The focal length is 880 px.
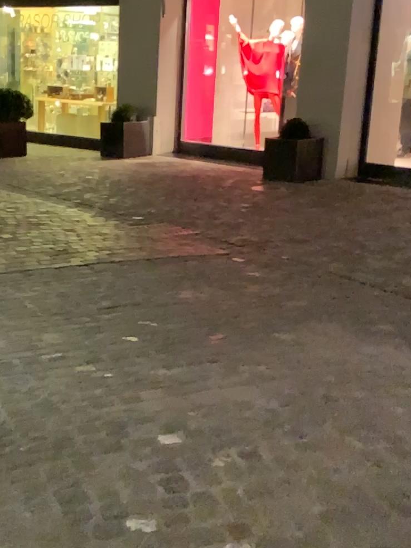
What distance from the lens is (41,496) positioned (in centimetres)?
267

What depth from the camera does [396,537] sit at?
2543 millimetres

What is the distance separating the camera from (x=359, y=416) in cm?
341

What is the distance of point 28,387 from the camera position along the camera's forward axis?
3.52 meters

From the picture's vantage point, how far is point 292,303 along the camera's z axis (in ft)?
16.3

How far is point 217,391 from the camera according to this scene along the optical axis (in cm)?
358

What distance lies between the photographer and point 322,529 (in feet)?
8.39
